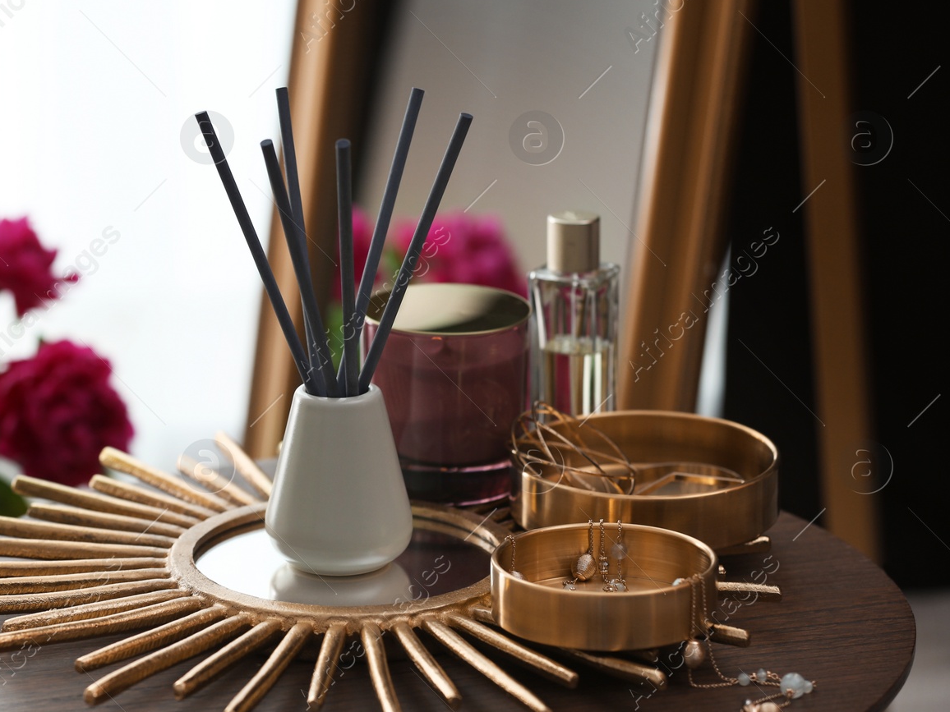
Operator: How wide is the glass perfume bottle from the gripper's point of view? Report lengths in cm. No need to be exact.
Robot: Approximately 4 centimeters.
Operator: How do the gold metal jewelry tray near (658, 453) and the reed diffuser compare in size? Which is bigger?
Robot: The reed diffuser.
Operator: Find the distance between the reed diffuser and the camera. Report lengths in cm. No need to be exact.
Robot: Approximately 77 centimeters.
Operator: Can u tell how long the candle in pink glass jar is
Report lengths in cm. No need to be exact.
Robot: Approximately 11 centimeters.
